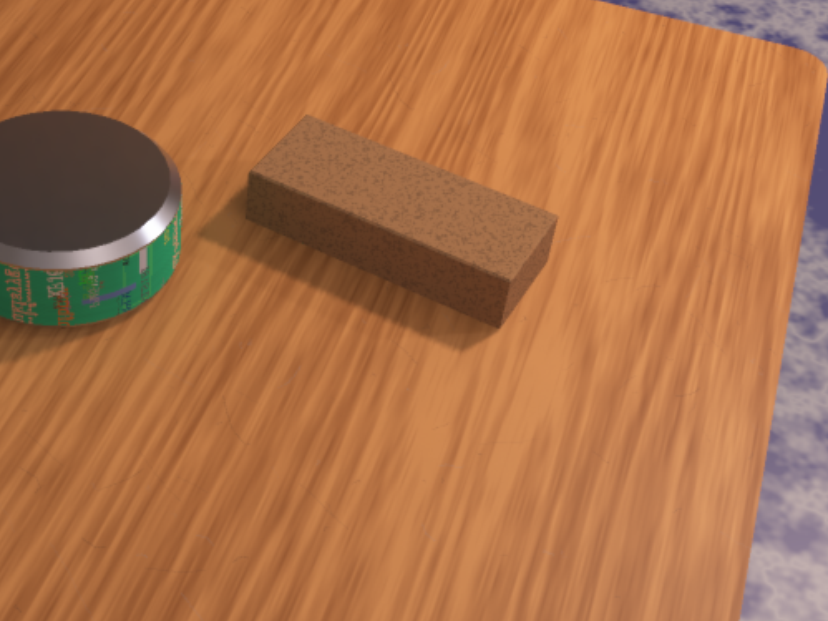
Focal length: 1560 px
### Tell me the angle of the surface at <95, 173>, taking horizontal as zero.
0 deg.

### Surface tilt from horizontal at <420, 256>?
90 deg.

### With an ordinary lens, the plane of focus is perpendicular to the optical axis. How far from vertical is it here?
43 deg.

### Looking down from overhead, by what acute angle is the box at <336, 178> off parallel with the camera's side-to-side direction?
27 deg.

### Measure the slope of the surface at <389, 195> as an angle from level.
0 deg.

